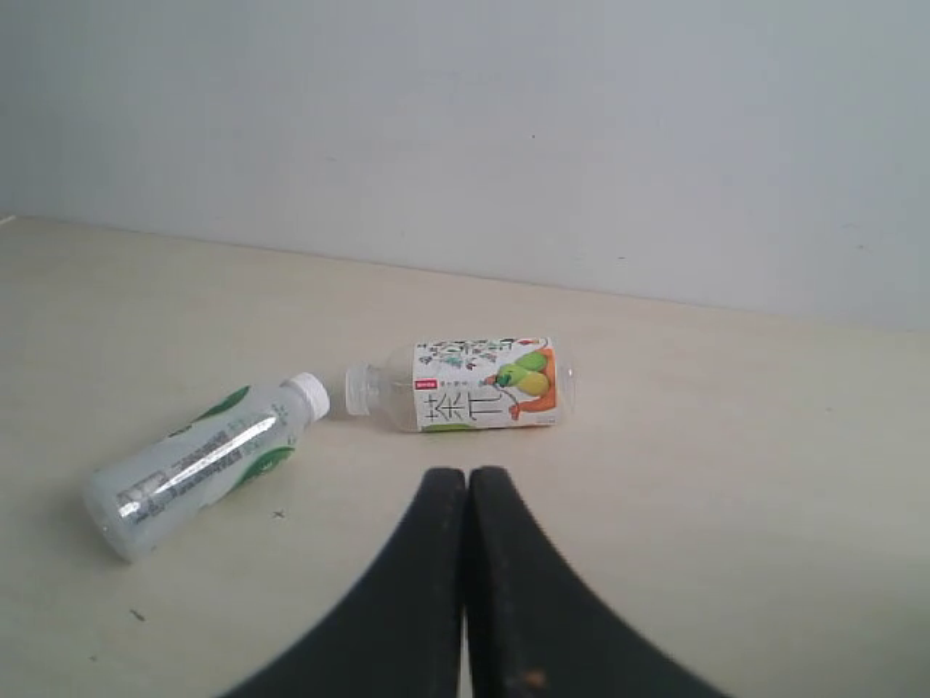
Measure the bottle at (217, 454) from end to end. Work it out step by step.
Actual span ≈ 18.1 cm
Endpoints: (97, 526), (324, 390)
Span in the image = √((324 − 97)² + (526 − 390)²) = 265 px
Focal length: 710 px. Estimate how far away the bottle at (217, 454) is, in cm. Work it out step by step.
Distance = focal length × actual span ÷ span in the image = 710 × 18.1 ÷ 265 = 48.5 cm
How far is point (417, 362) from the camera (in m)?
0.567
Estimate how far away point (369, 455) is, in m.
0.568
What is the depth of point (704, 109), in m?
0.643
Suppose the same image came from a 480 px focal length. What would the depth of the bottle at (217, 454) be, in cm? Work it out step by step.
Distance = focal length × actual span ÷ span in the image = 480 × 18.1 ÷ 265 = 32.8 cm
